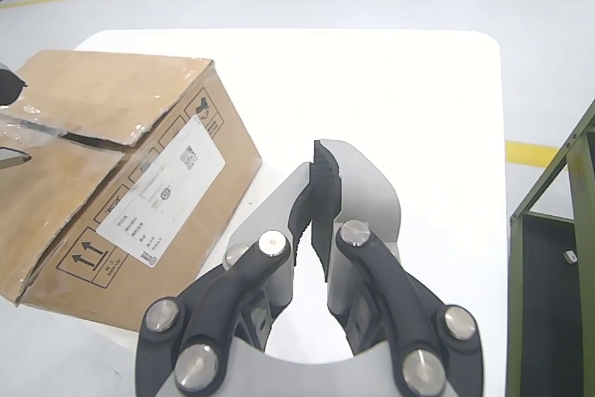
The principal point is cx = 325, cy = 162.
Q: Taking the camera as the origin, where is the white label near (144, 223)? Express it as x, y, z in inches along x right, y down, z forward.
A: (-5.9, 1.8, 10.4)
